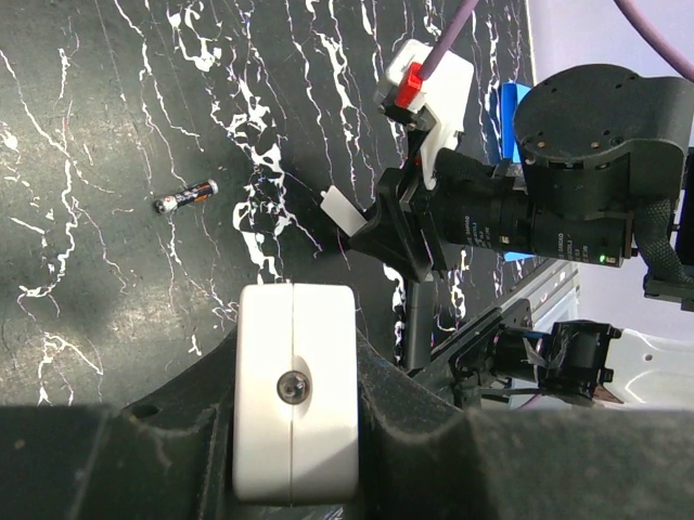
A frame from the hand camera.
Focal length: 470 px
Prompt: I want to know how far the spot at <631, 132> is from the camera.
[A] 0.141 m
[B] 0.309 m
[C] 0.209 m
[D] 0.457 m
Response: C

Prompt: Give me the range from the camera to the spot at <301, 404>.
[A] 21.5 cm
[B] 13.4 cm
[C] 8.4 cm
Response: C

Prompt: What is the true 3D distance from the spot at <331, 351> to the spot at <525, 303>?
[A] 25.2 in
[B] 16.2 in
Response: A

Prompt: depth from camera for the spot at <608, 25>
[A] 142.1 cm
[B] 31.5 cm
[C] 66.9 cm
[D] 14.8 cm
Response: C

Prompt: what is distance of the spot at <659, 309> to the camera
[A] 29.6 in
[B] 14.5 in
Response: A

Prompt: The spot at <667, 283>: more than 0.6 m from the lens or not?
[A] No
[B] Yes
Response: A

